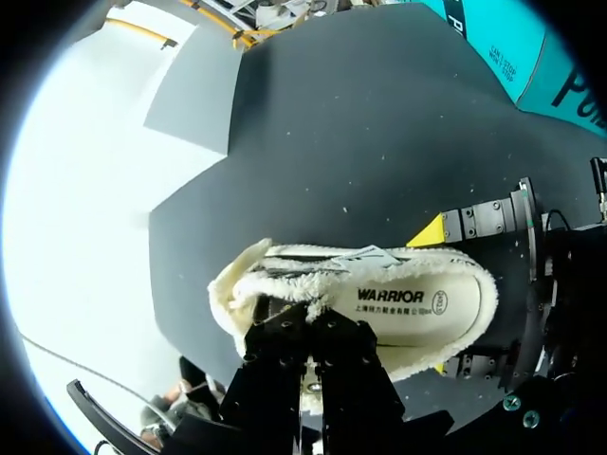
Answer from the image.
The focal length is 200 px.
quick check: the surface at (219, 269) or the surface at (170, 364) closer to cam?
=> That would be the surface at (219, 269).
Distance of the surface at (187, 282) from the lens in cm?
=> Roughly 29.8cm from the viewpoint.
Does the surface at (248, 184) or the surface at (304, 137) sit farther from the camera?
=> The surface at (248, 184) is deeper.
